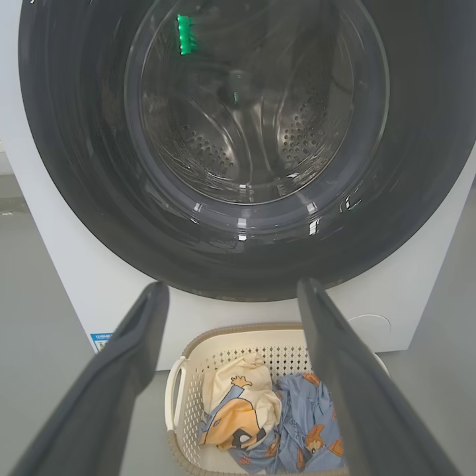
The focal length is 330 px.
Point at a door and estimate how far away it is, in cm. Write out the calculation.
Location: (84, 165)
Opposite edges: (38, 151), (469, 151)
Apparent span = 469 − 38 = 431 px
True span ≈ 46.0 cm
Depth = focal length × true span / apparent span = 330 × 46.0 / 431 = 35.2 cm
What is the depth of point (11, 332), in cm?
70.6
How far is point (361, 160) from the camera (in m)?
0.403
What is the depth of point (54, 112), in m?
0.324
